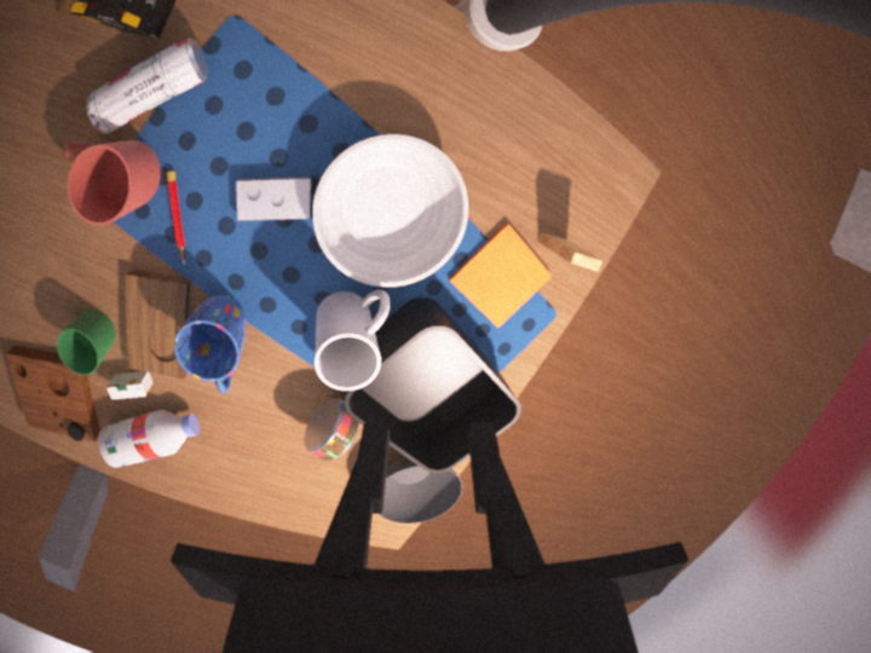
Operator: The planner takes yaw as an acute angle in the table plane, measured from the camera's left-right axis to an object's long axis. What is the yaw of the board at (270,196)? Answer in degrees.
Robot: 5°
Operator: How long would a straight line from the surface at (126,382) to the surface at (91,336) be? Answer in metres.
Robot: 0.092m
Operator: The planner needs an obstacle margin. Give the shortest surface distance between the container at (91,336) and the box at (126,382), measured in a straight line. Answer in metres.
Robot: 0.038m
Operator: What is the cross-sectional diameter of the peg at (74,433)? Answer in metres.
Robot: 0.030m
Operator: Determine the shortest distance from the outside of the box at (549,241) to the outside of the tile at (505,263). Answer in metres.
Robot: 0.016m
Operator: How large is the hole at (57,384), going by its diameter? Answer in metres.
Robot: 0.044m
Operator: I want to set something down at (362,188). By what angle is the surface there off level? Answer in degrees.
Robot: 0°
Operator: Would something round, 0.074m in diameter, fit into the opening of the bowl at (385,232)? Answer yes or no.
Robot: Yes
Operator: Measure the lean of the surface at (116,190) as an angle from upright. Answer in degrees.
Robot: 90°
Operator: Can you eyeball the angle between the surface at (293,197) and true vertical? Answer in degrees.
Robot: 90°
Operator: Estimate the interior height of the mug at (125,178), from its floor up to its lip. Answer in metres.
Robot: 0.073m
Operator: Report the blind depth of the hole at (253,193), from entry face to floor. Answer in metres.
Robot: 0.005m
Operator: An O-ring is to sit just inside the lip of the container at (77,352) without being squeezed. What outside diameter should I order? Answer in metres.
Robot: 0.064m
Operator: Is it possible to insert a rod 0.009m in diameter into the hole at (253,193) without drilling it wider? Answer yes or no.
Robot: Yes
